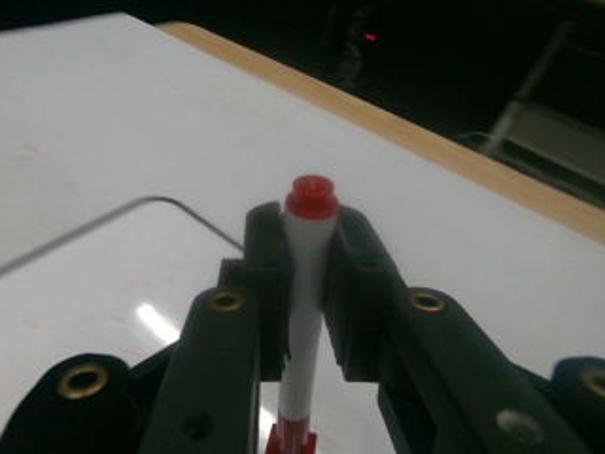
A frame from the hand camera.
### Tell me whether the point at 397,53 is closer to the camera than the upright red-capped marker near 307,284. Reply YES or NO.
NO.

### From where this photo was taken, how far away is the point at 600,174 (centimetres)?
143 centimetres.

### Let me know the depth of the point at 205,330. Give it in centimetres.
6 centimetres.

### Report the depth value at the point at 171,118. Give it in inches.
13 inches.

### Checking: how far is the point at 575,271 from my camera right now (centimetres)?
29 centimetres.

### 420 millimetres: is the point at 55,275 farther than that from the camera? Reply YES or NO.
NO.

